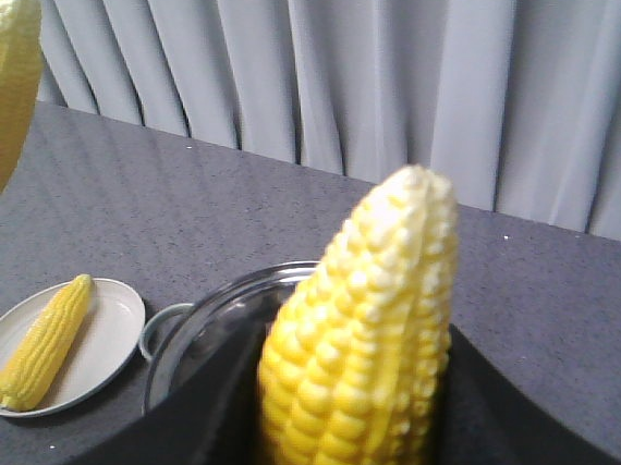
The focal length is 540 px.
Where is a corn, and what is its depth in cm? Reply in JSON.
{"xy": [29, 370], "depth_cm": 59.4}
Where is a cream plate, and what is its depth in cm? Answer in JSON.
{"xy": [105, 343], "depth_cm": 65.7}
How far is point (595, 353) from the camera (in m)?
0.594
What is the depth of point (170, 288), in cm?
73.1
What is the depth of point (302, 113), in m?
0.868
